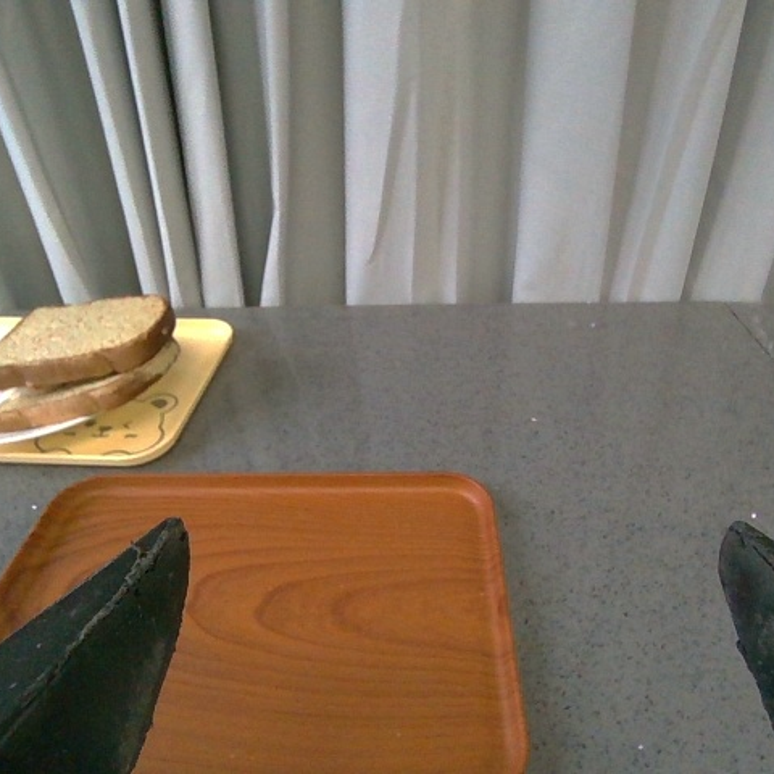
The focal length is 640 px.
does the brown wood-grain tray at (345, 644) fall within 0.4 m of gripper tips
yes
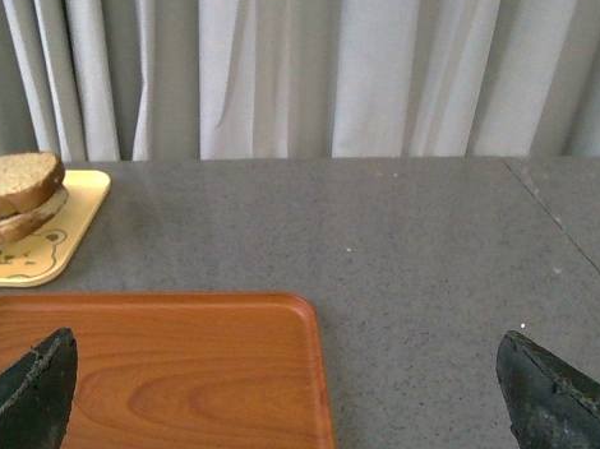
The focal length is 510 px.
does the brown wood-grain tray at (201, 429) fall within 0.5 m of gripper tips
yes
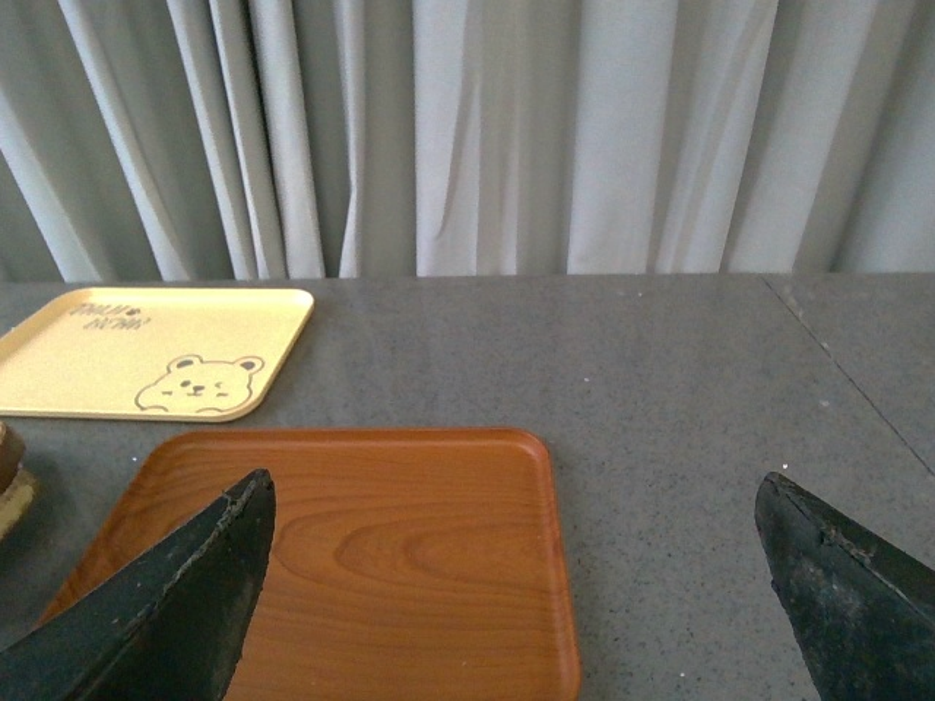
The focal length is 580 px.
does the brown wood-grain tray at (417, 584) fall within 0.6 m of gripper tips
yes
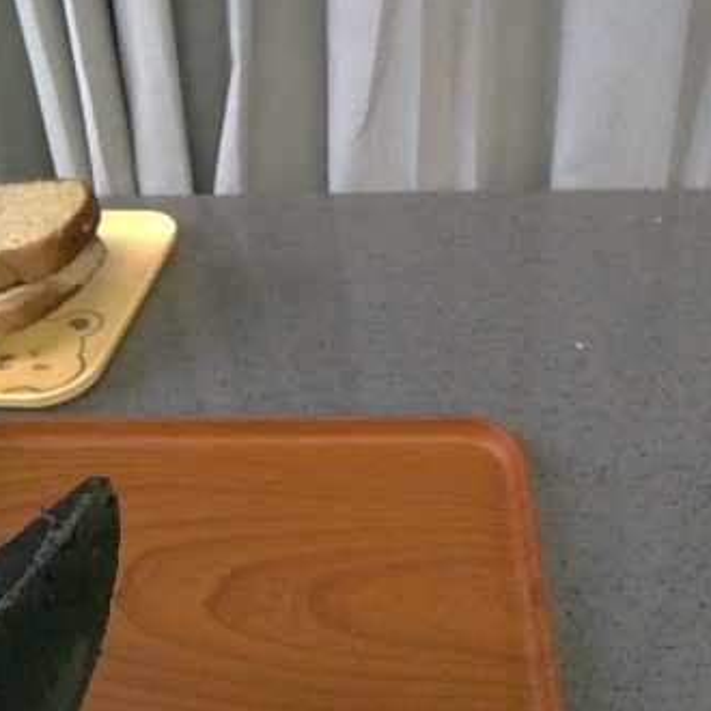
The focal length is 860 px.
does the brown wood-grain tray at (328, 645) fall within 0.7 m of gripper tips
yes
